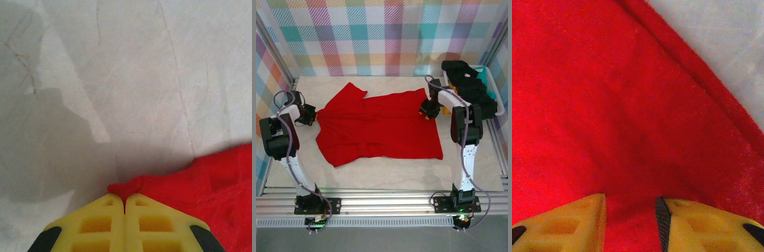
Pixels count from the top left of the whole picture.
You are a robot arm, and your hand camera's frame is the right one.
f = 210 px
To be level with the red t-shirt near (595, 94), the gripper must still advance 0.8 cm.
Relative to the end effector, the red t-shirt near (595, 94) falls on the left.
To line the gripper up with the red t-shirt near (595, 94) in its own frame, it must move 4.9 cm up.
